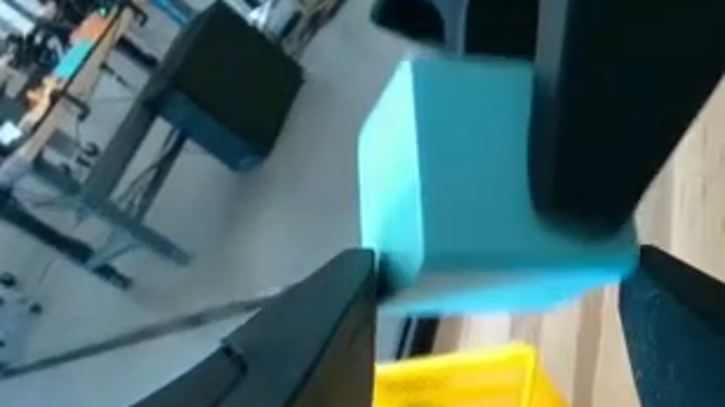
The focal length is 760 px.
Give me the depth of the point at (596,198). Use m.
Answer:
0.093 meters.
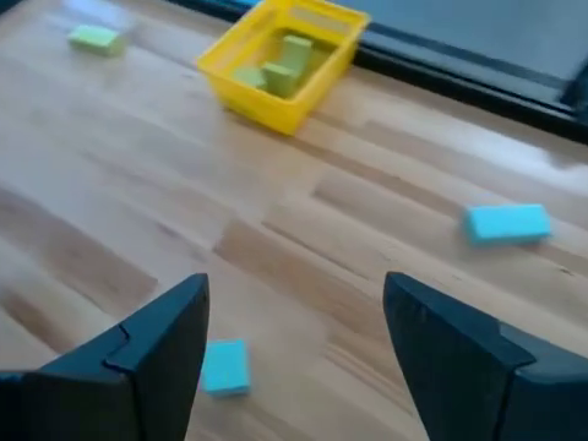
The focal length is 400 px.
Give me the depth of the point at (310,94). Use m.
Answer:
0.392 meters.
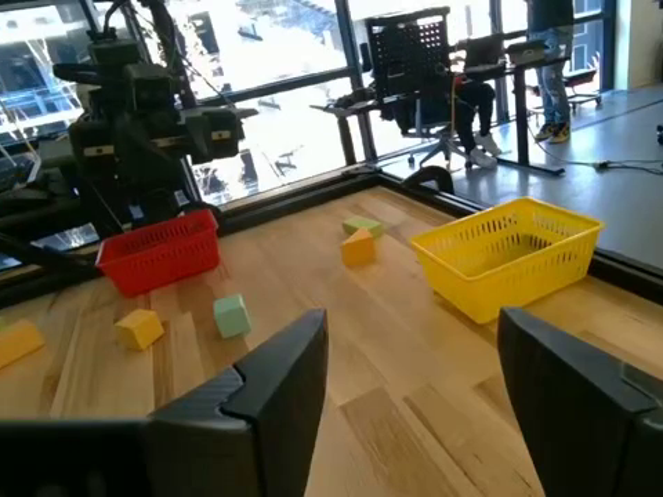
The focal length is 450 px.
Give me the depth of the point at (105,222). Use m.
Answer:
1.024 meters.
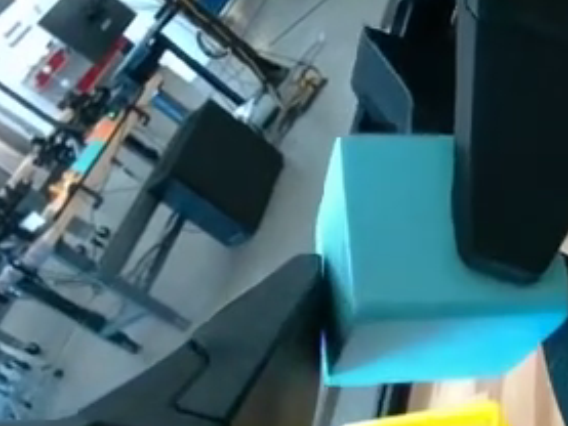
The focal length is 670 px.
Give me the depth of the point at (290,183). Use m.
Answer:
3.939 meters.
